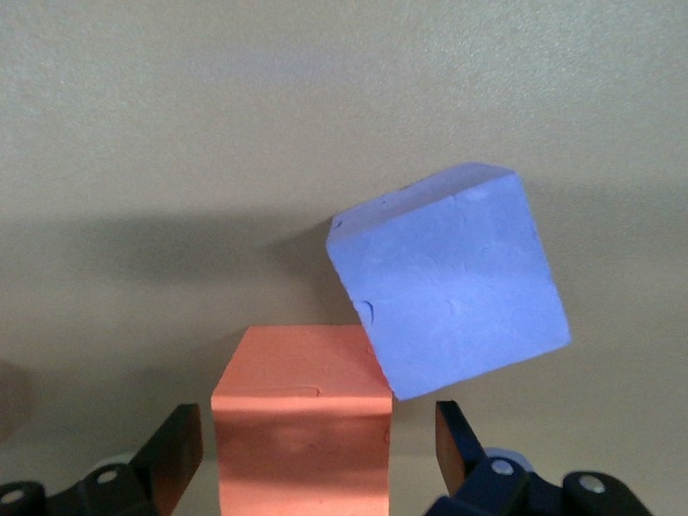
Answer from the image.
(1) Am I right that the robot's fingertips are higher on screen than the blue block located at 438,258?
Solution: no
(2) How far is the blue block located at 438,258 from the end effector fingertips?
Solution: 82mm
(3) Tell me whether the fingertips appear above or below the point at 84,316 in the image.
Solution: below
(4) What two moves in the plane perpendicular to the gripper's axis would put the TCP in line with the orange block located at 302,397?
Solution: left 4mm, up 18mm
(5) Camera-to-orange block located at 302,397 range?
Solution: 136mm
